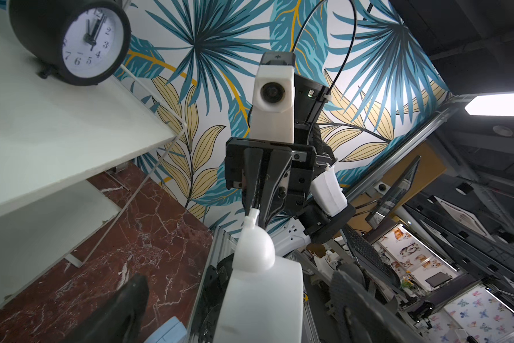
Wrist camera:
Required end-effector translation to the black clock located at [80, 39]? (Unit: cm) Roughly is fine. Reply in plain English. Move the gripper 15 cm to the left, 11 cm up and 15 cm forward.
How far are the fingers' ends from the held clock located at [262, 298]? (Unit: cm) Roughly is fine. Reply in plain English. It measures 2 cm.
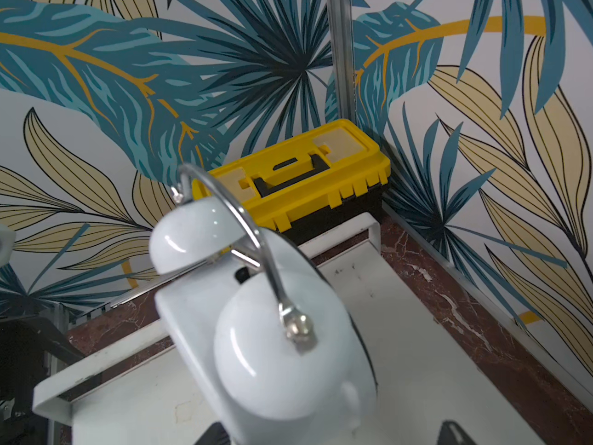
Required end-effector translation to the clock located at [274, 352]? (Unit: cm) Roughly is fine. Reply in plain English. Move the gripper 2 cm to the left, 3 cm up and 0 cm forward.
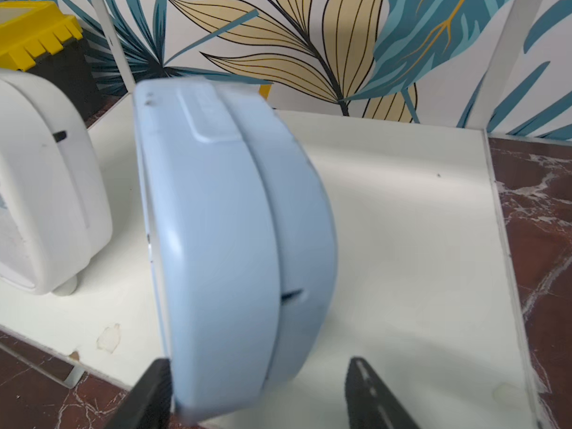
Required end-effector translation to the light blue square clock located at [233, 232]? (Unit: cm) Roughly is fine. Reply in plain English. Move the gripper 1 cm to the left, 5 cm up and 0 cm back.
